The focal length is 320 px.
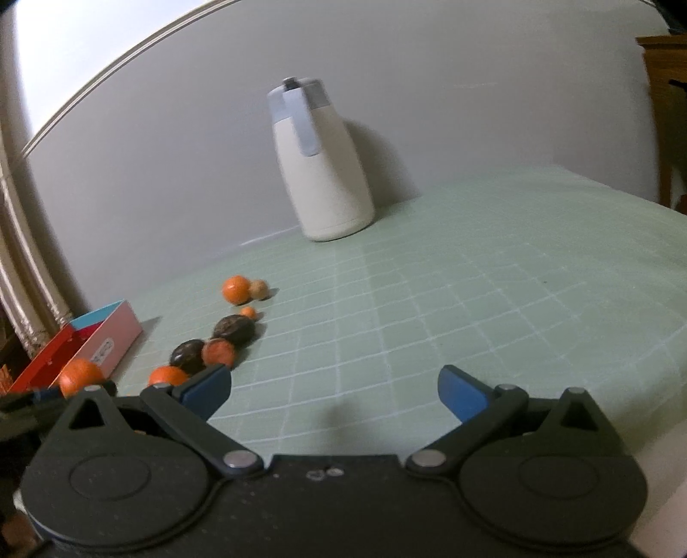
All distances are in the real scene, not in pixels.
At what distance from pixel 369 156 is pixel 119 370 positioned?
0.569 m

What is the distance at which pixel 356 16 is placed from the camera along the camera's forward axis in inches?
17.91

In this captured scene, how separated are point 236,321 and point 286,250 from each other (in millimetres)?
263

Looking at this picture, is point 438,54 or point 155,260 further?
point 155,260

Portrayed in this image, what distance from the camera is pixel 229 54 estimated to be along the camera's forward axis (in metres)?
0.490

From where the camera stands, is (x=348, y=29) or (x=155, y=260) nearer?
(x=348, y=29)

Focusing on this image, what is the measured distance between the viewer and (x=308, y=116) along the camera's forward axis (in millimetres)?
401

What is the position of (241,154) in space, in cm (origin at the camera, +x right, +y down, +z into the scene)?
(-19.3, -27.7, 58.7)

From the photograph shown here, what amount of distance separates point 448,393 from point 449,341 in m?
0.119

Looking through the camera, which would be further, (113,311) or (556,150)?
(556,150)

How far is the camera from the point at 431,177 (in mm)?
602

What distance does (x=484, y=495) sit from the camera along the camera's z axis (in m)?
0.043

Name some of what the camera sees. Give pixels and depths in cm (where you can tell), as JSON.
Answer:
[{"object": "small tangerine", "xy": [236, 289], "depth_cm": 40.4}, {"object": "tan nut-like ball", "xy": [259, 289], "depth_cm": 39.7}, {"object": "orange ball", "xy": [79, 376]}, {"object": "dark round fruit", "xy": [187, 355], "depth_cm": 27.9}, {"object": "cream jug", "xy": [322, 171], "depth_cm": 47.1}]

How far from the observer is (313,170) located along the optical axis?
1.543ft

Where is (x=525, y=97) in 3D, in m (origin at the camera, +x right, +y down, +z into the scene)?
(0.408, -0.417, 0.508)

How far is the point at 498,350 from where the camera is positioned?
0.202m

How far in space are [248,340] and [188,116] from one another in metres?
0.519

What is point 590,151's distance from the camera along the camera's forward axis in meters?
0.542
